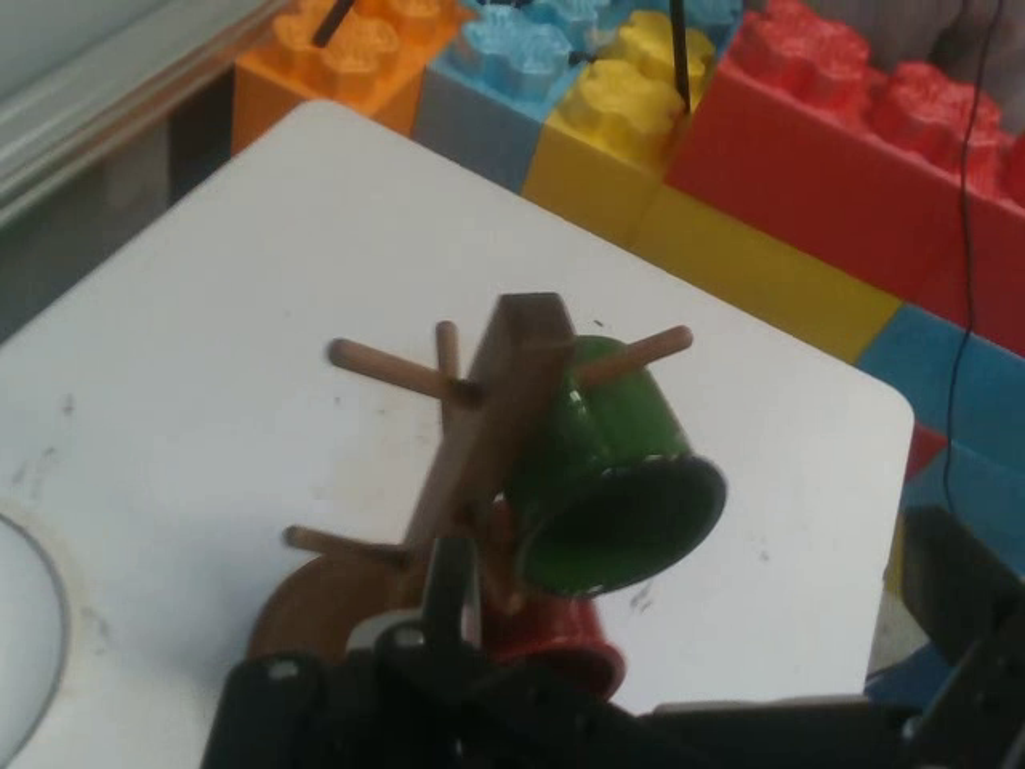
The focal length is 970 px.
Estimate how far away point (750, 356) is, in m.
0.80
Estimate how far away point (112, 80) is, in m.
0.88
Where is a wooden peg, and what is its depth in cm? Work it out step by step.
Position in the image: (635, 356)
Edge pixels: (577, 382), (691, 331)
Apparent size = √((691 - 577)² + (382 - 331)²) = 125 px
True size ≈ 4.5 cm
Depth = focal length · true size / apparent size = 970 · 4.5 / 125 = 34.9 cm
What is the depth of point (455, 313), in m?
0.74
